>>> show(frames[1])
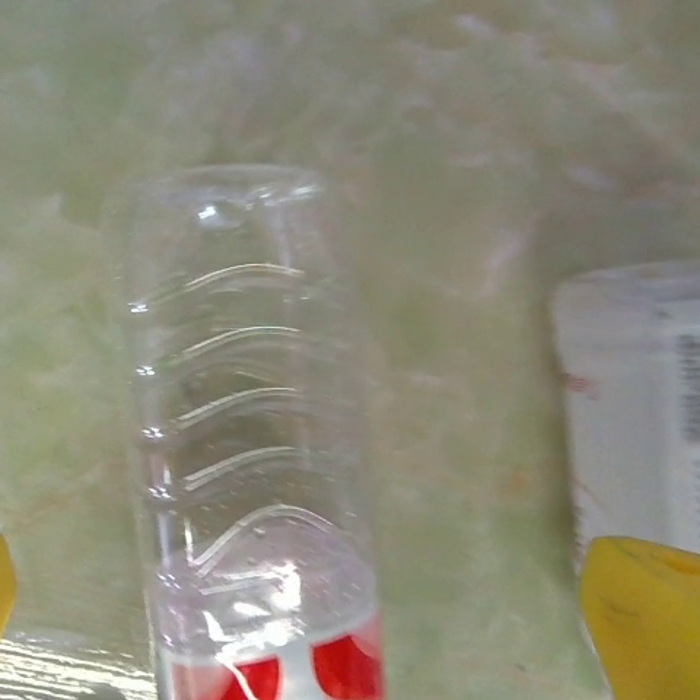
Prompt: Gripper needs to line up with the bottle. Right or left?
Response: left

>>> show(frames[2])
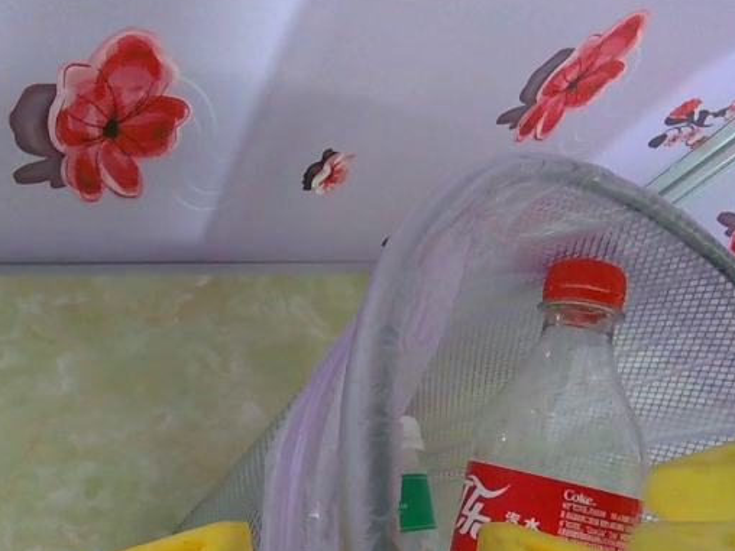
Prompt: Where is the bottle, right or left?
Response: right

